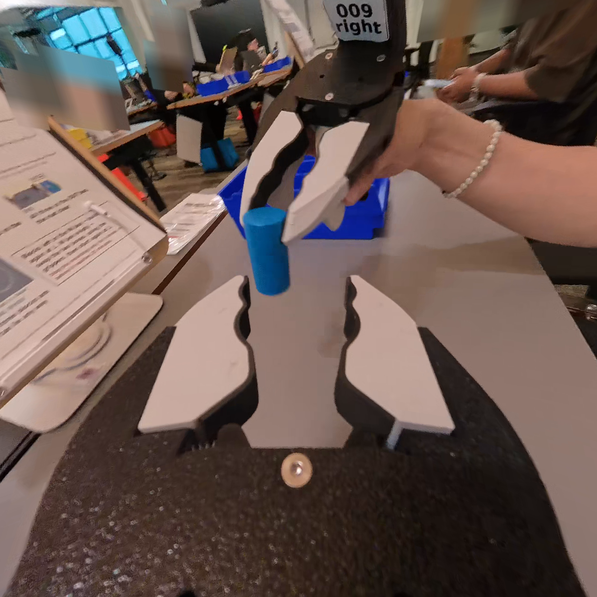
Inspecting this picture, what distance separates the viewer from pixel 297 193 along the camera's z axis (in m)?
0.502

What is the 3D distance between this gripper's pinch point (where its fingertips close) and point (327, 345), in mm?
186

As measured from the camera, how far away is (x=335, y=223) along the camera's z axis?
0.656 feet

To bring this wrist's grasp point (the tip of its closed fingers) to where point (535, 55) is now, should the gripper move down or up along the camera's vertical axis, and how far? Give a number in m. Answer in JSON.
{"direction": "up", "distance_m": 0.692}

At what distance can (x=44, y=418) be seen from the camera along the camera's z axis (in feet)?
1.015

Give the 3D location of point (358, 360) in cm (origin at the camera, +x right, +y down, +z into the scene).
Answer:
(1.8, 1.9, 7.7)

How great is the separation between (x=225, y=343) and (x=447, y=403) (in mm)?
67

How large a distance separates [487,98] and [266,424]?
48.51 inches

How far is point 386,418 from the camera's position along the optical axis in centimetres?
6.3

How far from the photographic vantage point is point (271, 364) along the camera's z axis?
0.309m

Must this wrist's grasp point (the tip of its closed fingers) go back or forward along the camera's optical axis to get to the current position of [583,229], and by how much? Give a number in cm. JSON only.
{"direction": "forward", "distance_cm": 10.4}

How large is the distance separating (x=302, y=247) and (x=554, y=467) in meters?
0.408

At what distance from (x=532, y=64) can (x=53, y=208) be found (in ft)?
4.075

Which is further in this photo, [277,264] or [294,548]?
[277,264]

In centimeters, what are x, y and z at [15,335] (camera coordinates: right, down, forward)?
(-27.2, 3.6, 24.1)

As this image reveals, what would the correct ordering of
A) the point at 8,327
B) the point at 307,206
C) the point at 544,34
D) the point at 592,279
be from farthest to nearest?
the point at 544,34
the point at 592,279
the point at 8,327
the point at 307,206

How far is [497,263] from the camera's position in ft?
1.154

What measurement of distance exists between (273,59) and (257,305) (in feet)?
18.919

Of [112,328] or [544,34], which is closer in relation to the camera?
[112,328]

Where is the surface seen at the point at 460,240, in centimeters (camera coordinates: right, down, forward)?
(25.9, -9.3, 40.1)

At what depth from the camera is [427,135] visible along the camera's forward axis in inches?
8.69

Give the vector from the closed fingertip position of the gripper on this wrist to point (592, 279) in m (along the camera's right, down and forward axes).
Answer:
(0.415, -0.016, 0.210)

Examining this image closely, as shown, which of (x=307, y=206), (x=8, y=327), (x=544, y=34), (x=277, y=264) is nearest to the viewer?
(x=307, y=206)

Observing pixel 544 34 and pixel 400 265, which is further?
pixel 544 34

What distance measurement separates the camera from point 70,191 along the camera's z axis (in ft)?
1.004

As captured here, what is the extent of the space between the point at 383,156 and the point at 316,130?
0.059m

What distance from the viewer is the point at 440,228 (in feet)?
1.414
